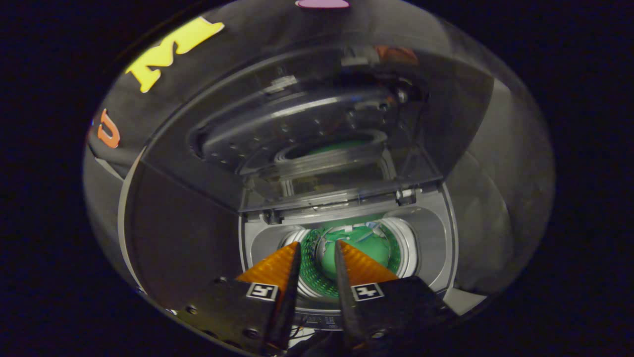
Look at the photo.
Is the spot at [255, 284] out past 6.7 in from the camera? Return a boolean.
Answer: false
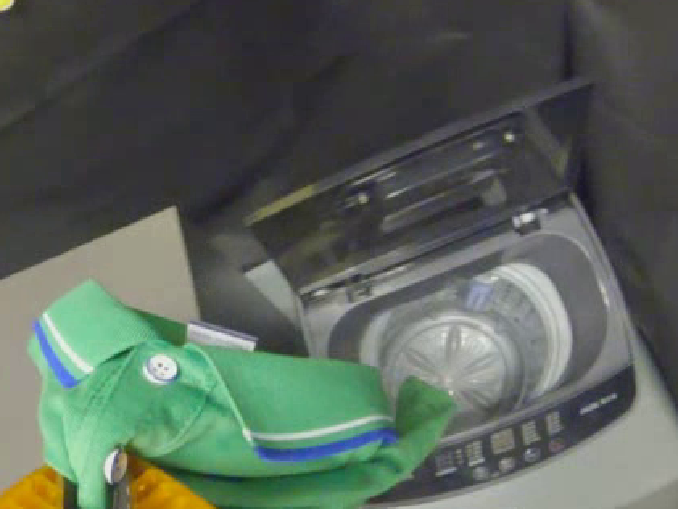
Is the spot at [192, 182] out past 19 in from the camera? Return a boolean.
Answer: true
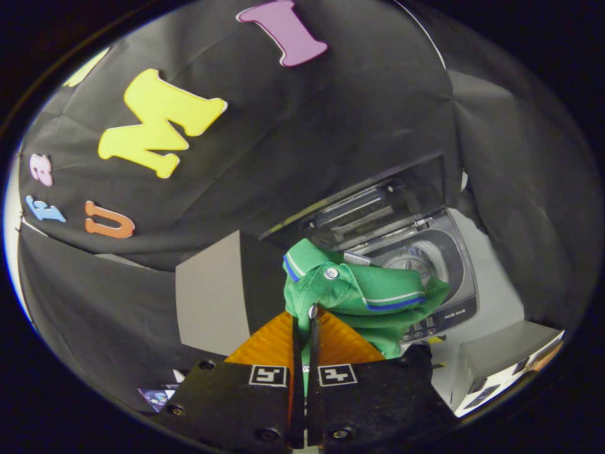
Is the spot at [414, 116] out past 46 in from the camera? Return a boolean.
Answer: false
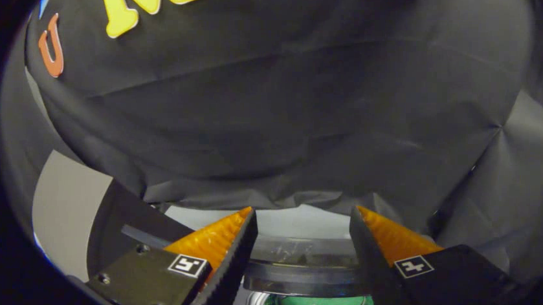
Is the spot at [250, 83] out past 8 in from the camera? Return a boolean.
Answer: true
